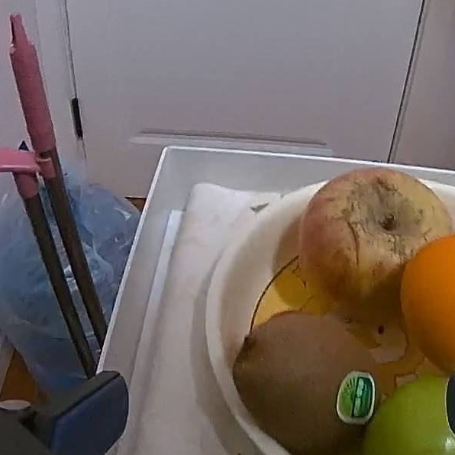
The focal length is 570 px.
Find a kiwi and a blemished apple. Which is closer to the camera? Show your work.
Kiwi: at (304, 385), depth: about 19.5 cm
Blemished apple: at (372, 232), depth: about 25.0 cm
Compare the depths: 19.5 < 25.0
Answer: kiwi
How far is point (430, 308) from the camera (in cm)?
19.9
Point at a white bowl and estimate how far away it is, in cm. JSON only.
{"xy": [220, 331], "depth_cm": 23.8}
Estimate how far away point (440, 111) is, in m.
1.284
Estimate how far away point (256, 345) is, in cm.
20.4
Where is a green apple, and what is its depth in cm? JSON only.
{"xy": [411, 453], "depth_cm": 18.7}
